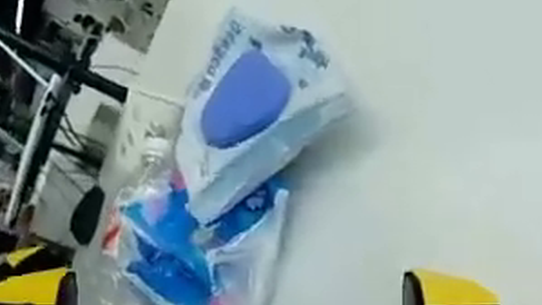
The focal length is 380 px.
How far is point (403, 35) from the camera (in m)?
0.20
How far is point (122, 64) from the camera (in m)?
2.19
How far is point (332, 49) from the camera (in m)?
0.25
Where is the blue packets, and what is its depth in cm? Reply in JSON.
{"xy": [220, 180], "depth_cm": 20.0}
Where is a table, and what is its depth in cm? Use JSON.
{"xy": [537, 44], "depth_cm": 12.0}
